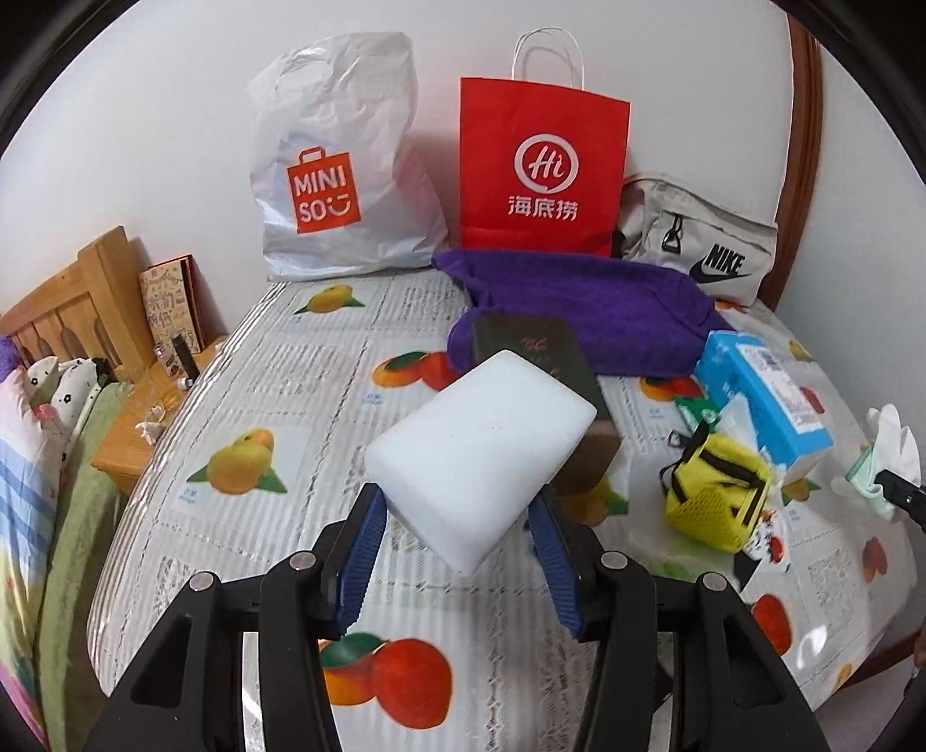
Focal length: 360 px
- Of the grey Nike bag located at column 676, row 228 and the red paper bag located at column 541, row 150, which lies nearer to the camera?
- the red paper bag
- The white Miniso bag located at column 342, row 191 or the purple towel located at column 641, row 319, which one's closer?
- It's the white Miniso bag.
- What gripper opening do I need for the white sponge block located at column 458, row 468 in inches?
- Around 1.9 inches across.
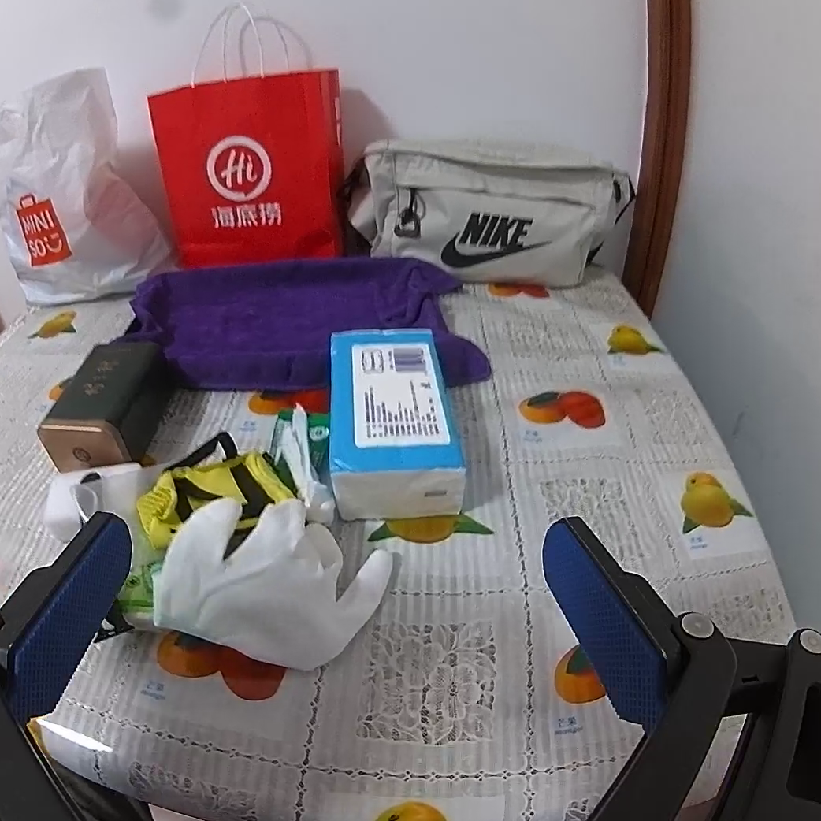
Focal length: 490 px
- Of the fruit-print table cover located at column 466, row 722 and the purple towel located at column 233, row 328, which lies nearer to the camera?
- the fruit-print table cover
- The white cloth glove located at column 269, row 601 or the blue tissue pack located at column 395, row 455, which one's closer?
- It's the white cloth glove.
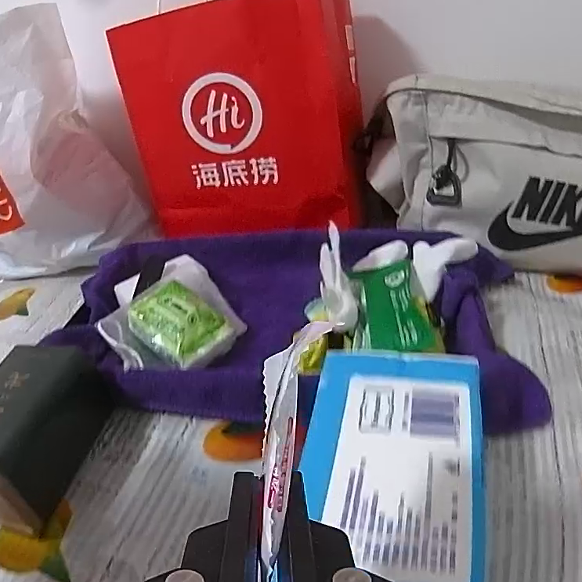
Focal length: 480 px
- Of the purple towel located at column 267, row 277 and the green packet located at column 171, row 319, which lies nearer to the camera?
- the green packet
